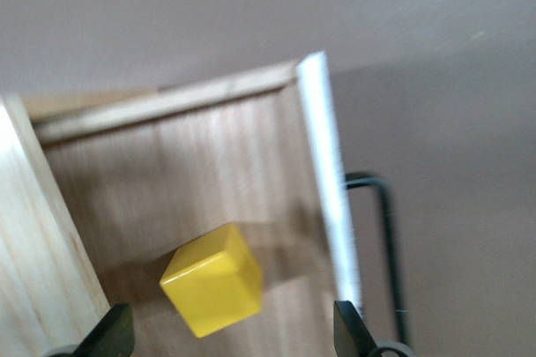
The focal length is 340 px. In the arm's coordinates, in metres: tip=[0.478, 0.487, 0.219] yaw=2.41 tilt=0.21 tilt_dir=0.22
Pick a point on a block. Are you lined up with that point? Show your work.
Block: at (212, 279)
Where the gripper would land: (256, 222)
Gap right in the picture ≈ -0.021 m
Gap up in the picture ≈ -0.012 m
Picture right, in the arm's axes = (cos(yaw), sin(yaw)) = (cos(2.41), sin(2.41)) = (-0.744, 0.668)
Picture up, in the arm's axes = (-sin(yaw), cos(yaw)) = (-0.668, -0.744)
Move = gap right × picture right + gap up × picture up = -0.021 × (-0.744, 0.668) + (-0.012) × (-0.668, -0.744) = (0.024, -0.005) m
New position = tip + move = (0.478, 0.487) + (0.024, -0.005) = (0.502, 0.482) m
Length of the move = √(0.024² + (-0.005)²) = 0.025 m
Lined up (within 0.02 m)? 0.025 ≥ 0.02, so no
